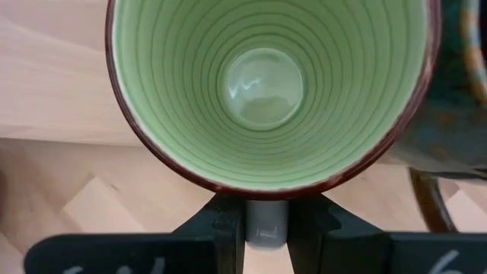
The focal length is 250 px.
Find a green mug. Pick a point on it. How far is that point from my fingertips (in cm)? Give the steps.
Where the fingertips would meet: at (266, 181), depth ≈ 10.9 cm
Green mug: at (265, 84), depth ≈ 13.2 cm
Ahead = object depth − fingertip depth = 13.2 − 10.9 = 2.3 cm
Right of the fingertips ≈ 0.2 cm
Down from the fingertips ≈ -4.8 cm
Distance = √(ahead² + right² + down²) = √(2.3² + 0.2² + (-4.8)²) = 5.3 cm
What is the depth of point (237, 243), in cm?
6.9
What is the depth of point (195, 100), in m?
0.104
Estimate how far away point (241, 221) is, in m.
0.074
